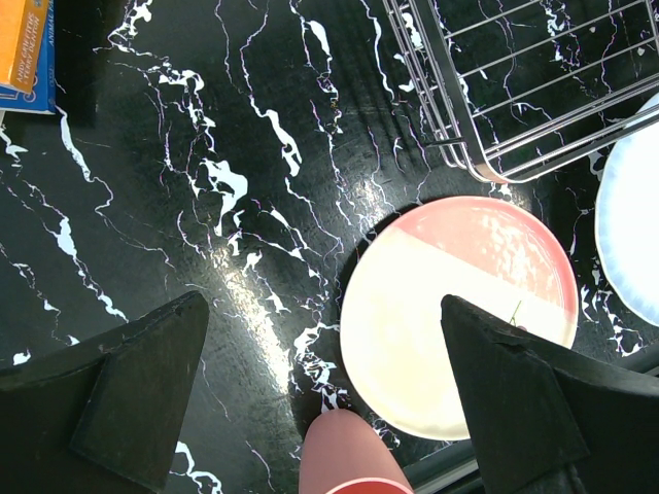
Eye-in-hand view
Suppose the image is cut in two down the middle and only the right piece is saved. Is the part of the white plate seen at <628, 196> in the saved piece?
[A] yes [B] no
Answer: A
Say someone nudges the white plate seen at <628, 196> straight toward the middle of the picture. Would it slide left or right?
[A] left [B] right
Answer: A
